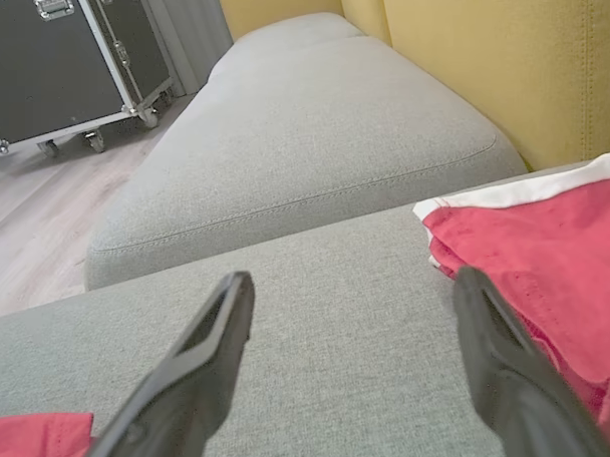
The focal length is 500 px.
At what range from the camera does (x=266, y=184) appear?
59.1 cm

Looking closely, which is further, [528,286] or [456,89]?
[456,89]

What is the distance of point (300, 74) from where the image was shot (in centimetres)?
105.9

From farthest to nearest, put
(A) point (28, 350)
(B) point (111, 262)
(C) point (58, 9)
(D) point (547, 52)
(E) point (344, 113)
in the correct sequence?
1. (C) point (58, 9)
2. (E) point (344, 113)
3. (B) point (111, 262)
4. (D) point (547, 52)
5. (A) point (28, 350)

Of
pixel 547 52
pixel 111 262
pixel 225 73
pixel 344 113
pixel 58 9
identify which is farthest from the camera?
pixel 58 9

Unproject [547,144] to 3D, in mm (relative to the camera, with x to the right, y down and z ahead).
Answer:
(281, -98, 554)

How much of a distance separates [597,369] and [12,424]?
237 millimetres

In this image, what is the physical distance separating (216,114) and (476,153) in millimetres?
514

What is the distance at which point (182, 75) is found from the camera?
3.58 m

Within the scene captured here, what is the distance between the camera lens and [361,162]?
1.887ft

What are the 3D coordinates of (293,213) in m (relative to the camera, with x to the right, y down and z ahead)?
(-0.013, -0.016, 0.564)

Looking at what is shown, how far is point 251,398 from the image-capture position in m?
0.23

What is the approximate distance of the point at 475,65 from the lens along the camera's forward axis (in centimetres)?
72.2

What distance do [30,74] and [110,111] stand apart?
383 millimetres

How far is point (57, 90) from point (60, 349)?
2.51 metres

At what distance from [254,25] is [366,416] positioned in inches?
106.74

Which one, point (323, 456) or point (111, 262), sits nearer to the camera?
point (323, 456)

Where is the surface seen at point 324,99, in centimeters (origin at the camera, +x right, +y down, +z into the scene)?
(3.2, -20.7, 80.3)

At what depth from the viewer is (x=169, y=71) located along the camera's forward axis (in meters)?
3.35

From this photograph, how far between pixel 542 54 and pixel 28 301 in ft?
4.28

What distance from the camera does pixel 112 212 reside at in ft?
2.13

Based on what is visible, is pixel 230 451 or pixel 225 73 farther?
pixel 225 73

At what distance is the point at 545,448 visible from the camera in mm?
65
